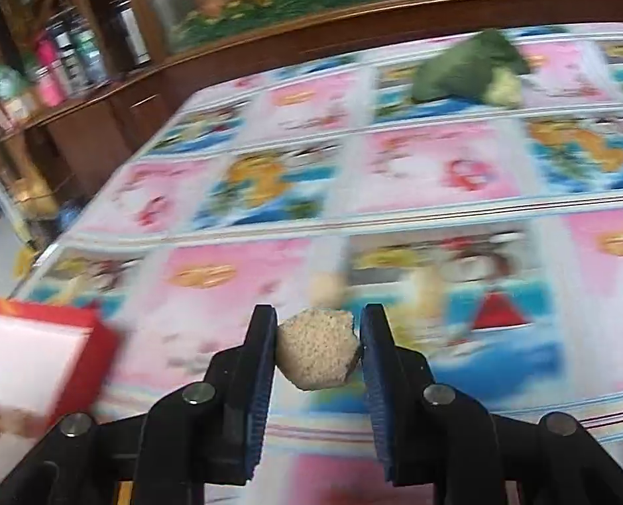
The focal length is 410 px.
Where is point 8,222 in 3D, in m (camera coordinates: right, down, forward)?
(-2.580, -0.194, 2.769)

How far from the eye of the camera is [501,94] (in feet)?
1.104

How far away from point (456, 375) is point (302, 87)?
1.402ft

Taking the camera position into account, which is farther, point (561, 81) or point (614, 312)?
point (561, 81)

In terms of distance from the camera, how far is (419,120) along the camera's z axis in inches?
14.65

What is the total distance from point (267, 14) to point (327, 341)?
132.3 centimetres

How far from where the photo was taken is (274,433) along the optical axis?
183 mm

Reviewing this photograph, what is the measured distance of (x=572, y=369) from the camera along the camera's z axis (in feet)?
0.516

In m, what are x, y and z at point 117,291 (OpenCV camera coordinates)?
(-0.155, 0.034, 0.302)

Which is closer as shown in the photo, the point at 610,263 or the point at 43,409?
the point at 610,263

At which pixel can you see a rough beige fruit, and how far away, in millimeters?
(317,350), 113 millimeters

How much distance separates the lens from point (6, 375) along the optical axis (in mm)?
240

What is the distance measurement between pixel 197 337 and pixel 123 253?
148 mm

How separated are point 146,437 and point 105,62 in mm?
1680

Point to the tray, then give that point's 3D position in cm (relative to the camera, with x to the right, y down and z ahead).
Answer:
(22, 312), at (-23.2, 5.4, 26.8)

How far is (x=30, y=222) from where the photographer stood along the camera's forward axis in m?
1.961

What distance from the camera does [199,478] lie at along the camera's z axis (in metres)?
0.064

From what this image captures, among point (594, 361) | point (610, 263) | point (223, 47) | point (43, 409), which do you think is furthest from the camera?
point (223, 47)

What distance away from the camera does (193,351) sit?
0.776 ft
